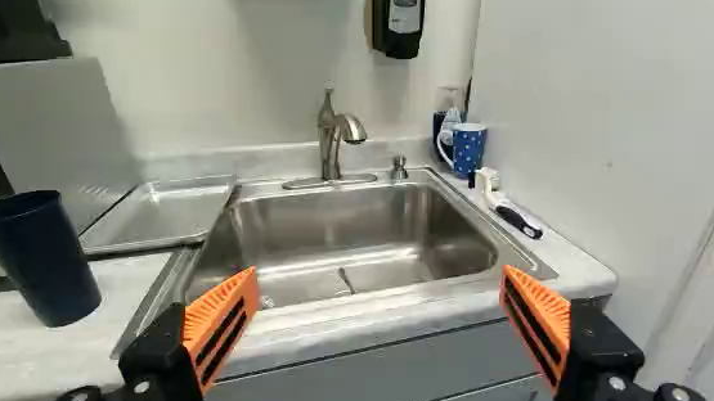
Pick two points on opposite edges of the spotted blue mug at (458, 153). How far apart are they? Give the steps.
True span: about 13.0 cm
Opposite edges: (454, 171), (465, 123)
Apparent span = sqrt((465 - 454)^2 + (171 - 123)^2) = 49 px
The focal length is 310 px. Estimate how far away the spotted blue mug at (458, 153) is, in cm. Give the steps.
Depth = focal length * true span / apparent span = 310 * 13.0 / 49 = 82.2 cm
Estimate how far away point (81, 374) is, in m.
0.347
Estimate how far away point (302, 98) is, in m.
0.843
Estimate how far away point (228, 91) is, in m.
0.794
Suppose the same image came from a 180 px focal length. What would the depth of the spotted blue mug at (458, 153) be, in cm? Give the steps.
Depth = focal length * true span / apparent span = 180 * 13.0 / 49 = 47.8 cm
